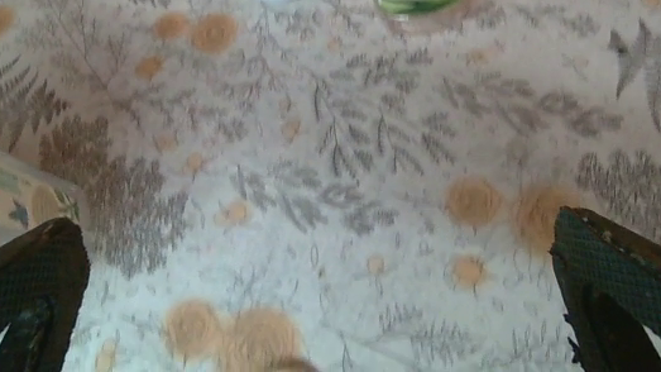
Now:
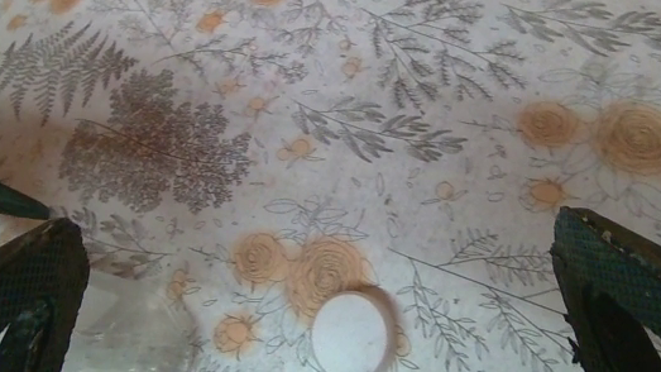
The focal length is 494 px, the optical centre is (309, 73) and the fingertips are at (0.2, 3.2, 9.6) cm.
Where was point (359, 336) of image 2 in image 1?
out of view
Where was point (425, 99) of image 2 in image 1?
[361, 169]
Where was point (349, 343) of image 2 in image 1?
out of view
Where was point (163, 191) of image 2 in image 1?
[95, 253]
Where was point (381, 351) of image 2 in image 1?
out of view
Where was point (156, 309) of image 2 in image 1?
out of view
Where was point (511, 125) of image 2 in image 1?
[440, 201]
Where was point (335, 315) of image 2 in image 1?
out of view
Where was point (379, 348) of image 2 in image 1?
out of view
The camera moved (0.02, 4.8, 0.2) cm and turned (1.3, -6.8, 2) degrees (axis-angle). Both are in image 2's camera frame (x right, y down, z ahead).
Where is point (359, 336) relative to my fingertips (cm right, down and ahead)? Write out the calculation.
Match in image 1: out of view, so can't triangulate
Estimated depth ~ 22.6 cm
Right of the camera ~ 2.3 cm
Down from the camera ~ 12.2 cm
From the fingertips = (right, down, depth) - fingertips = (2.3, 12.2, 22.6) - (0.2, 3.2, 9.6) = (2.1, 9.0, 13.0) cm
Between the fingers? no
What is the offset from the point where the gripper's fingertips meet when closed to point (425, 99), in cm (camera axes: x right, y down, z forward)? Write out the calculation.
Match in image 1: (361, 169)
Lens distortion: small
Without the rotation = (361, 169) rotated by (-1.3, 6.8, -2) degrees = (425, 180)
Parallax in y = 180 - 99 = 81 px
Pixels from centre = 180 - 73 = 107 px
Depth = (focal length * move down - pixels from centre * move ahead) / parallax = (494 * 4.8 - 107 * 0.2) / 81 = (2371.2 - 21.4) / 81 = 2349.8 / 81 = 29.0 cm
Right of the camera = (x - centre x) * depth / focal length = (425 - 309) * 29.0 / 494 = 6.8 cm
Down from the camera = (y - centre y) * depth / focal length = (99 - 73) * 29.0 / 494 = 1.5 cm
From the fingertips = (right, down, depth) - fingertips = (6.8, 1.5, 29.0) - (0.2, 3.2, 9.6) = (6.6, -1.7, 19.4) cm
Between the fingers? no
